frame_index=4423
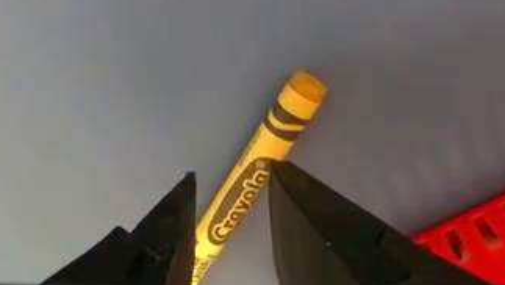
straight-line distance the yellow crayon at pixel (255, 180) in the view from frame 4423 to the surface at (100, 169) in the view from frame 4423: 41 mm.
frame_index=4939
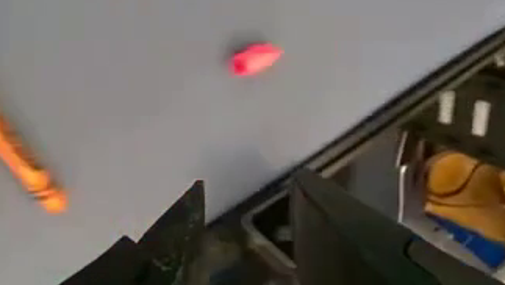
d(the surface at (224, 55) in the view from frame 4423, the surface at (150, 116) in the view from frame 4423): 24 mm.
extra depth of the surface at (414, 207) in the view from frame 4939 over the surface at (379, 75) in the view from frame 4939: 852 mm.
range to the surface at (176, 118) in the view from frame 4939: 225 mm.
